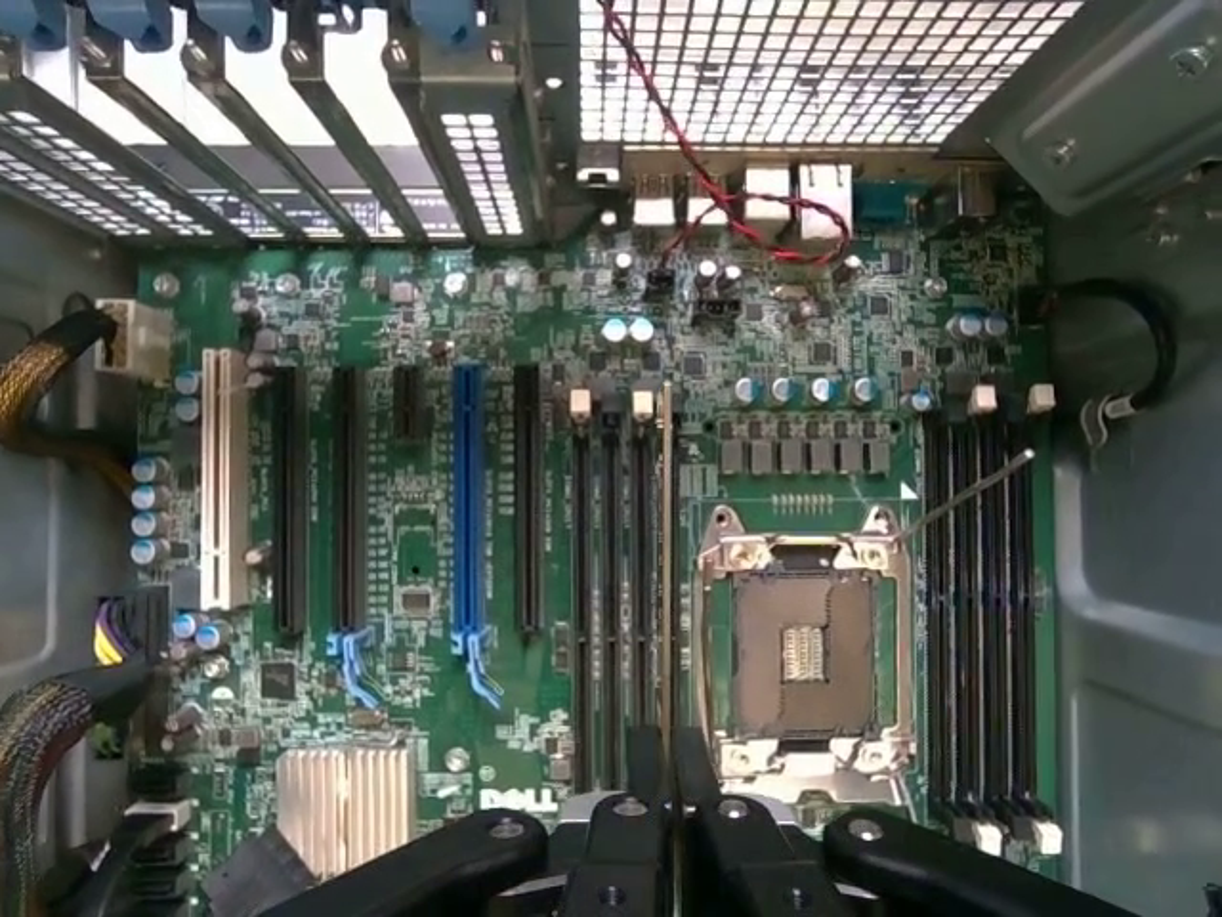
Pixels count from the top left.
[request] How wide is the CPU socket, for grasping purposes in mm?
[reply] approx. 79 millimetres
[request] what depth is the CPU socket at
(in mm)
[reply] approx. 264 millimetres
